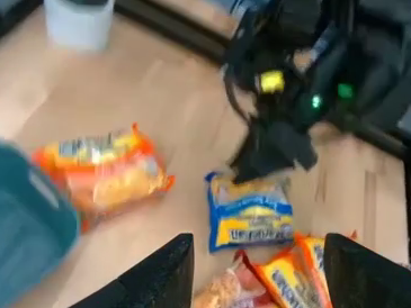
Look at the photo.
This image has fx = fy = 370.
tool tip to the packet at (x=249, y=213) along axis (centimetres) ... 34.9
